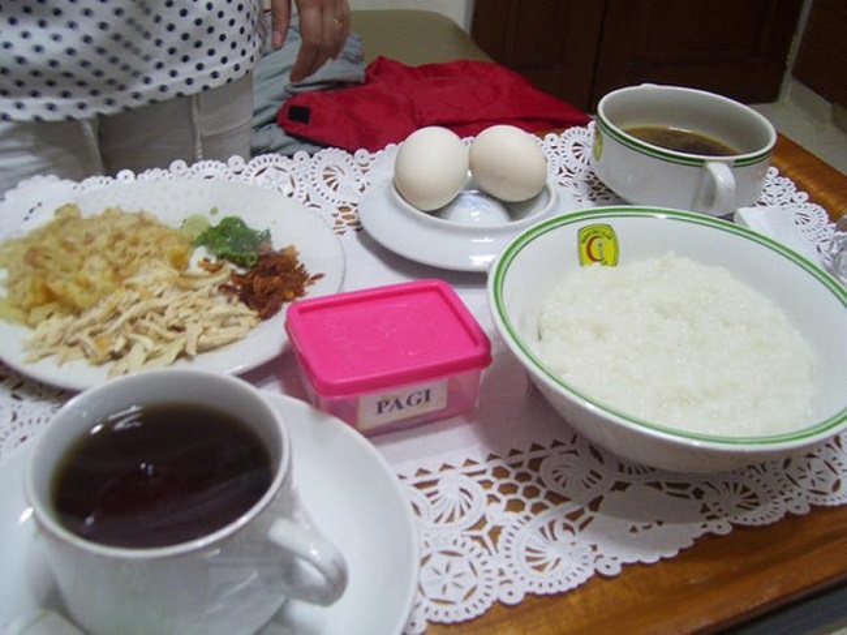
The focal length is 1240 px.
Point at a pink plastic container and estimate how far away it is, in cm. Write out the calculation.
Position in the image: (390, 355)
Edges: (293, 347), (489, 360)
Span in pixels = √((489 - 293)² + (360 - 347)²) = 196 px
True span ≈ 10.2 cm
Distance = focal length × true span / span in pixels = 1240 × 10.2 / 196 = 64.5 cm
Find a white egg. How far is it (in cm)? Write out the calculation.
Position in the image: (430, 167)
Edges: (417, 207), (445, 128)
Span in pixels = √((445 - 417)² + (207 - 128)²) = 84 px
True span ≈ 5.2 cm
Distance = focal length × true span / span in pixels = 1240 × 5.2 / 84 = 76.8 cm
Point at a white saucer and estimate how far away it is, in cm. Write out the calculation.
Position in the image: (455, 226)
Edges: (366, 228), (577, 207)
Span in pixels = √((577 - 366)² + (228 - 207)²) = 212 px
True span ≈ 13.1 cm
Distance = focal length × true span / span in pixels = 1240 × 13.1 / 212 = 76.6 cm
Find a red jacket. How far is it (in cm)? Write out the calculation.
Position in the image: (424, 104)
Edges: (278, 118), (583, 112)
Span in pixels = √((583 - 278)² + (118 - 112)²) = 305 px
True span ≈ 32.0 cm
Distance = focal length × true span / span in pixels = 1240 × 32.0 / 305 = 130.1 cm
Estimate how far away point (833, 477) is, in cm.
64.6
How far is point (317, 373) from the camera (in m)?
0.625
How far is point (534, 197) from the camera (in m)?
0.807
